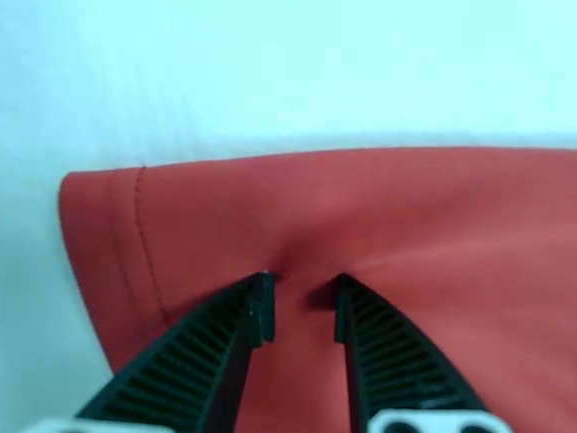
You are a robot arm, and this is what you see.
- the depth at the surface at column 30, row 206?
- 12.8 cm
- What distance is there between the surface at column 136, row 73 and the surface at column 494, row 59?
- 9.8 cm
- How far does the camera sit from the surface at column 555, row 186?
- 13.3 cm
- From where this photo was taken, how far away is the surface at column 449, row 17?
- 12.4 cm
